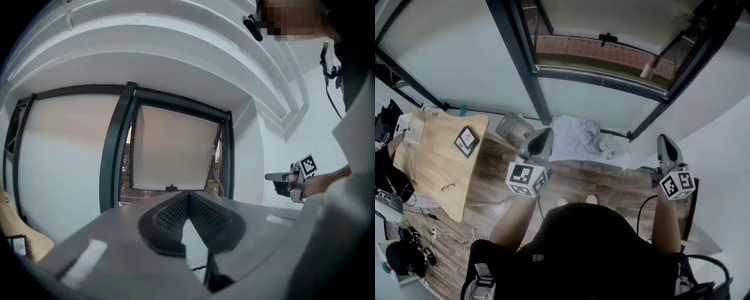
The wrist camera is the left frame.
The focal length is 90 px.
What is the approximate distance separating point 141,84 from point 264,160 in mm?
1064

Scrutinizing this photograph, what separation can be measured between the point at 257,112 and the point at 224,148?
1.399ft

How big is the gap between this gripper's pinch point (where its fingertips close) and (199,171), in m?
0.88

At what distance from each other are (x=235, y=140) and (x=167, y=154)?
2.130 ft

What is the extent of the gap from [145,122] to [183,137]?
0.38 m

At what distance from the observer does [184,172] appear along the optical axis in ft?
2.97

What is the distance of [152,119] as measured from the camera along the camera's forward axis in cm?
71.8

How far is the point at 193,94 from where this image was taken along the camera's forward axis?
0.67 metres

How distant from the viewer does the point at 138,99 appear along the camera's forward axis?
0.57 metres

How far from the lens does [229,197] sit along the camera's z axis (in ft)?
2.25

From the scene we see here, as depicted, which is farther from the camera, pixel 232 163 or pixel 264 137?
pixel 232 163

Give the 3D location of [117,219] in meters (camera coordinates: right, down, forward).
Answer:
(-0.046, 0.046, 0.039)

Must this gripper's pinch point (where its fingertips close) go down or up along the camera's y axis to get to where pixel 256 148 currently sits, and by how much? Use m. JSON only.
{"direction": "up", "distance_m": 0.050}

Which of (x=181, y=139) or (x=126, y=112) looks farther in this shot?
(x=181, y=139)

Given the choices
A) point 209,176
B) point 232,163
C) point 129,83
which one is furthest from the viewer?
point 209,176

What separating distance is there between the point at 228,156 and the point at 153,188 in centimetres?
80.0

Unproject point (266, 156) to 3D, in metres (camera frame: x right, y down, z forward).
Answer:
(0.563, 0.058, 0.512)

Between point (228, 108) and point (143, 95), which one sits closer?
point (143, 95)

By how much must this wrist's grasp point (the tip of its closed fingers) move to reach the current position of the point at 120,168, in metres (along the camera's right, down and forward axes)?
(-0.431, 0.072, 0.365)

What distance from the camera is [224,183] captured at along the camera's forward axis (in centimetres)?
74.0

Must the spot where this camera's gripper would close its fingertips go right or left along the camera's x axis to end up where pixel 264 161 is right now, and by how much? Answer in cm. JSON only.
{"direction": "right", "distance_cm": 52.2}

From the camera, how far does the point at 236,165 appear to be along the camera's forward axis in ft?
2.36

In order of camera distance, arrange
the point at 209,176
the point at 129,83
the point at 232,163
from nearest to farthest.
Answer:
1. the point at 129,83
2. the point at 232,163
3. the point at 209,176

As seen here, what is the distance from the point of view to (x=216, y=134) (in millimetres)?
924

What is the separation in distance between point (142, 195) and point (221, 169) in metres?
0.85

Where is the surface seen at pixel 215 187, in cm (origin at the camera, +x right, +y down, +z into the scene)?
(32.8, 46.1, 98.2)

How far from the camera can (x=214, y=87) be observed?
575mm
